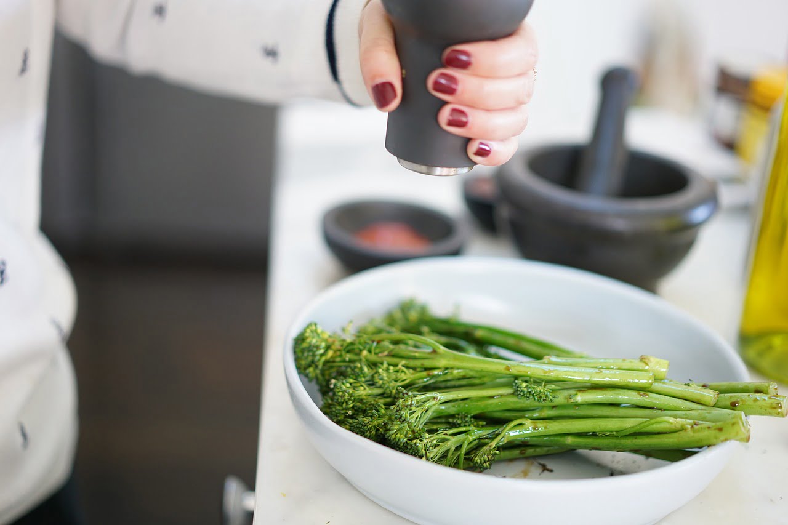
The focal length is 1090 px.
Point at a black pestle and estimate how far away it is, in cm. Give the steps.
Pixel: (609, 136)
Edges: (596, 194), (623, 69)
Apparent size = √((623 - 596)² + (194 - 69)²) = 128 px
True size ≈ 9.0 cm
Distance = focal length × true size / apparent size = 1090 × 9.0 / 128 = 76.6 cm
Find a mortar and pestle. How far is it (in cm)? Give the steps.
Pixel: (604, 200)
Edges: (498, 181), (710, 216)
Apparent size = √((710 - 498)² + (216 - 181)²) = 215 px
True size ≈ 14.4 cm
Distance = focal length × true size / apparent size = 1090 × 14.4 / 215 = 73.0 cm
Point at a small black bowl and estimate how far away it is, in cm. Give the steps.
Pixel: (388, 211)
Edges: (323, 232), (466, 232)
Apparent size = 466 - 323 = 143 px
True size ≈ 10.5 cm
Distance = focal length × true size / apparent size = 1090 × 10.5 / 143 = 80.0 cm
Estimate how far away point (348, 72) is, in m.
0.689
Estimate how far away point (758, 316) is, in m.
0.677
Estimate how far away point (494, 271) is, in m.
0.712
